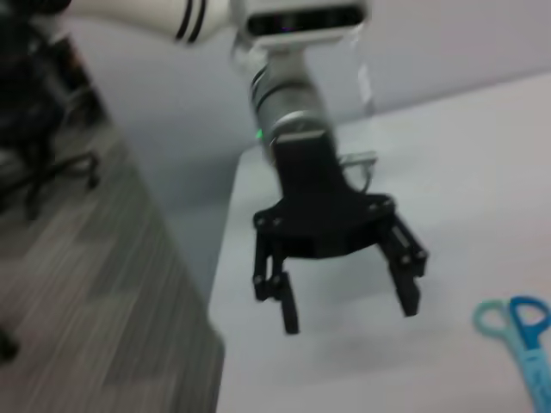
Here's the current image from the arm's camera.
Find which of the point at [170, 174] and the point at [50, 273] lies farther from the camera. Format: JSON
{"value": "point at [50, 273]"}
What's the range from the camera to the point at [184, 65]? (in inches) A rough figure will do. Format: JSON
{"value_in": 31}
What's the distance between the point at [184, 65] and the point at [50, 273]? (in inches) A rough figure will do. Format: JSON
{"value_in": 72}
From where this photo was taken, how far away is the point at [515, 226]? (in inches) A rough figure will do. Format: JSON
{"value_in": 19}
